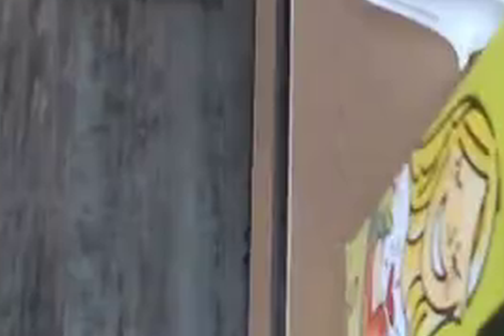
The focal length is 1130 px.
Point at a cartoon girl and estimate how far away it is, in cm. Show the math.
Pixel: (454, 166)
Edge pixels: (443, 324), (461, 101)
Apparent size = √((461 − 443)² + (324 − 101)²) = 224 px
Physical size ≈ 3.5 cm
Depth = focal length × physical size ÷ apparent size = 1130 × 3.5 ÷ 224 = 17.7 cm
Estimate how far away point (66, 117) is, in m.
1.03
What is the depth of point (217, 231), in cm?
102.3
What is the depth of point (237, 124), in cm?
105.7
